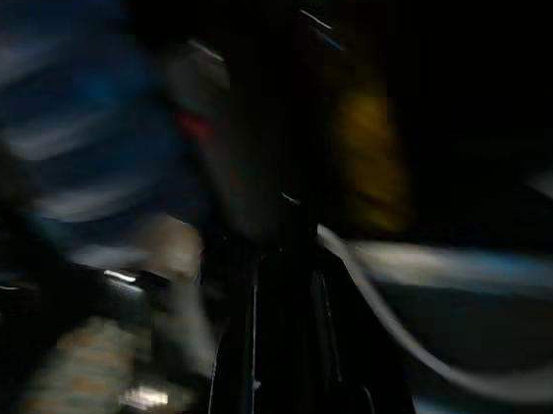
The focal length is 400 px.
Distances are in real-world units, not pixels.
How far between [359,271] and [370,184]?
9.6 cm

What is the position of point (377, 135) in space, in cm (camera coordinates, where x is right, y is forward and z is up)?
(10.3, 40.7, 7.4)

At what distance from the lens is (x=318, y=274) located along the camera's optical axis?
8.3 cm

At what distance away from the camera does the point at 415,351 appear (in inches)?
15.28

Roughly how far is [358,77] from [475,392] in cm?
32.4

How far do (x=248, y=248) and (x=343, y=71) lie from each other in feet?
0.80

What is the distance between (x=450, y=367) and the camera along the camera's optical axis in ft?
1.27

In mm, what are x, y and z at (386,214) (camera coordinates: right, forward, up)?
(121, 442, -7)

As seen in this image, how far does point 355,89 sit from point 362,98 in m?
0.01

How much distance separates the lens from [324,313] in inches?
3.00

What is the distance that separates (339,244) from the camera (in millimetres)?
446

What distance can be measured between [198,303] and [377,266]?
0.631ft

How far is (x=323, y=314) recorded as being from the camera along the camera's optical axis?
0.250ft

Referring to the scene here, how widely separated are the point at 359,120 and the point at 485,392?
28.9cm

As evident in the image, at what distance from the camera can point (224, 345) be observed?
7.5cm

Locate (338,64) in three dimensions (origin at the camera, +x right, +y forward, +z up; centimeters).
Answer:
(6.0, 38.8, 14.1)

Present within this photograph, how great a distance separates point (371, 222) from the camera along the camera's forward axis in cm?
45.9

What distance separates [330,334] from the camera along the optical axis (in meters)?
0.07
